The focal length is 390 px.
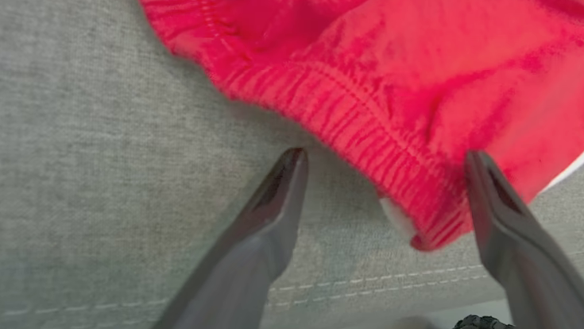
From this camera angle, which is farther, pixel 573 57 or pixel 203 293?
pixel 573 57

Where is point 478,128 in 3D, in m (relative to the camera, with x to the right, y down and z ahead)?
(0.062, -0.012, 0.119)

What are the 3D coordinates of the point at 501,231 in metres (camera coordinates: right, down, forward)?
(0.043, 0.014, 0.073)

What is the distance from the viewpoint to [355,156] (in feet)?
0.34

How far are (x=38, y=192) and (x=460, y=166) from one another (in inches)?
4.43

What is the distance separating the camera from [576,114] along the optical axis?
144mm

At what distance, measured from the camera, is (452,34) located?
118mm

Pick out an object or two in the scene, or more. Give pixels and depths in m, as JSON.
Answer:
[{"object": "ribbed waistband", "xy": [336, 105], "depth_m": 0.102}]

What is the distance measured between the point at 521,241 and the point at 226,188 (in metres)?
0.08

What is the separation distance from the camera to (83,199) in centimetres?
10.7

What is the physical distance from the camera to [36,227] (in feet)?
0.34

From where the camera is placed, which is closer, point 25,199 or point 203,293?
point 203,293

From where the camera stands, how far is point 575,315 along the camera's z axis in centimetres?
5.7

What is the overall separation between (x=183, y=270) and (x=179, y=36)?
64 millimetres

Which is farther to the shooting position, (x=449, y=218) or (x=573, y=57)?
(x=573, y=57)

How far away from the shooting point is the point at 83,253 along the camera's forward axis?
0.354 ft

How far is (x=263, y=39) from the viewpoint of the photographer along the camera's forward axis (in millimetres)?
110

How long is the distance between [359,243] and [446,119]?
5.5 cm
